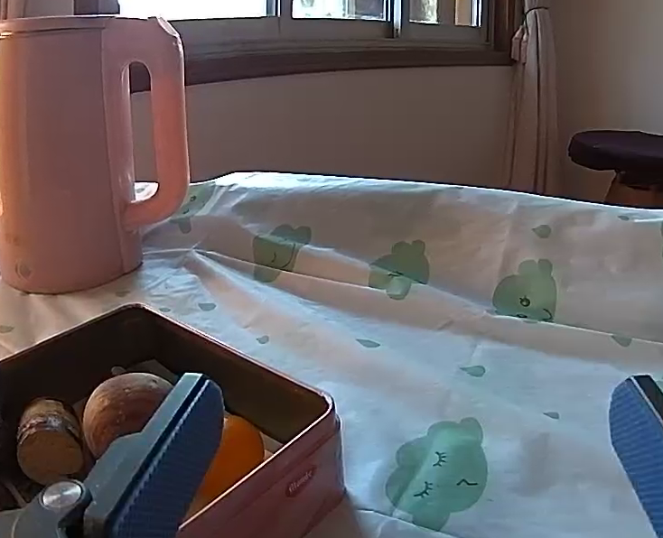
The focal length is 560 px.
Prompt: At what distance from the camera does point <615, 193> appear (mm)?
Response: 1887 mm

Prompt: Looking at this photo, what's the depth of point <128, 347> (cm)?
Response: 29.6 cm

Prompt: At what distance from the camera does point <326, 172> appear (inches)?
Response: 63.7 in

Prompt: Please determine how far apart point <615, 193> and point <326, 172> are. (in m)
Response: 1.118 m

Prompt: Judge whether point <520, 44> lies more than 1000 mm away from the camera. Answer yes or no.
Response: yes

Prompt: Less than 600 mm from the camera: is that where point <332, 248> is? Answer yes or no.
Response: yes

